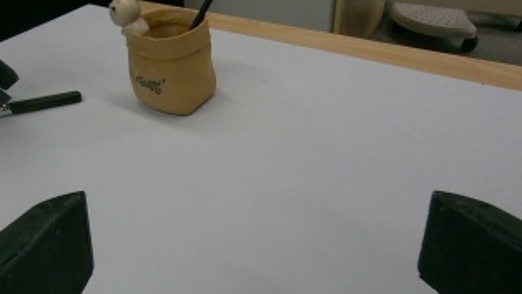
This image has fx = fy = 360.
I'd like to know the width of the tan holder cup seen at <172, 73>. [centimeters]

Roughly 7.3 cm.

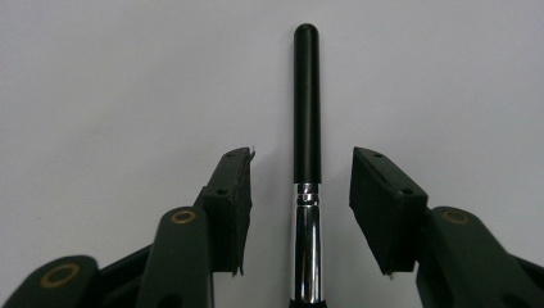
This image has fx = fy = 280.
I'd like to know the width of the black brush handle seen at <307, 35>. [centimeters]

Roughly 1.1 cm.

